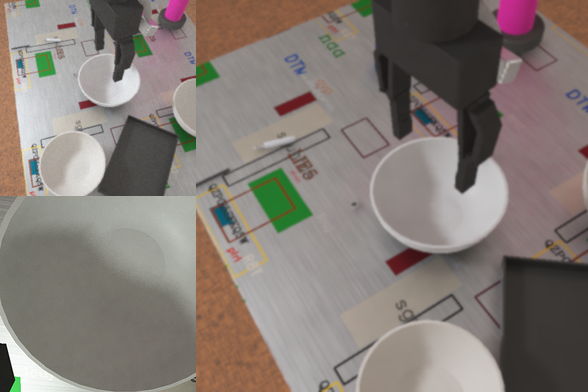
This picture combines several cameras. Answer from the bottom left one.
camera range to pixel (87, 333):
19 centimetres
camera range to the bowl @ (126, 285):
19 centimetres
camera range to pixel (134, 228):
17 centimetres
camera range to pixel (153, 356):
18 centimetres
